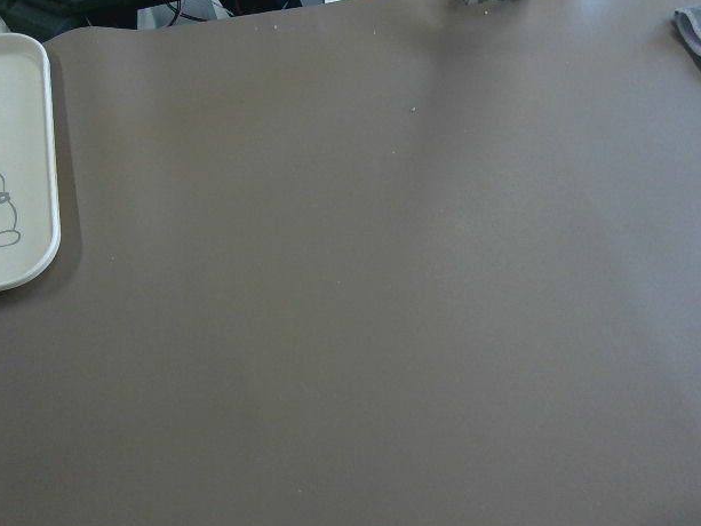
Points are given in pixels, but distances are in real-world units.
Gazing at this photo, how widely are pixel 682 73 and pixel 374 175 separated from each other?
0.279m

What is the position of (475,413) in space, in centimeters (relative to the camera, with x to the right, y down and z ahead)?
(7.5, 9.1, 32.0)

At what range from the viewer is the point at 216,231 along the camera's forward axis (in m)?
0.365

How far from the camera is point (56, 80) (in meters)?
0.414

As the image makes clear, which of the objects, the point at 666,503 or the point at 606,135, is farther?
the point at 606,135

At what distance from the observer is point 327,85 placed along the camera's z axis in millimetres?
421

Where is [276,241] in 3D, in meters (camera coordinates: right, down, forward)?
(-0.051, -0.014, 0.364)

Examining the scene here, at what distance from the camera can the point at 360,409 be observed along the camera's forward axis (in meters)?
0.319

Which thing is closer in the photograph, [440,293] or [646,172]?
[440,293]

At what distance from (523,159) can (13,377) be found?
1.220 feet

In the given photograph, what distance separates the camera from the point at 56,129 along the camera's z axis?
1.297 ft

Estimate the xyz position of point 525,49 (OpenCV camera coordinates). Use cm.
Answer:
(14.6, -17.8, 44.4)

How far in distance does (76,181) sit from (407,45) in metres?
0.278

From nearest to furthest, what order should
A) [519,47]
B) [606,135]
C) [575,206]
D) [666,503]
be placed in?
[666,503] → [575,206] → [606,135] → [519,47]

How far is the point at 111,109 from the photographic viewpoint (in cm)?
40.4

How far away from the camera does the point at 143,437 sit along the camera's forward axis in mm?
309

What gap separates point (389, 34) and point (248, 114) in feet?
0.460

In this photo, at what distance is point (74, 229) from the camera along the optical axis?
1.190ft

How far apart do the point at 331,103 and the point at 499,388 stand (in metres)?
0.244

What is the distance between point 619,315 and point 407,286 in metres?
0.141

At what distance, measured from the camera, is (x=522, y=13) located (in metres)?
0.461

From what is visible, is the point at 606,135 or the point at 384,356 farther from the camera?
the point at 606,135

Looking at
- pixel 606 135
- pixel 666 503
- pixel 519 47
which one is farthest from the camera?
pixel 519 47
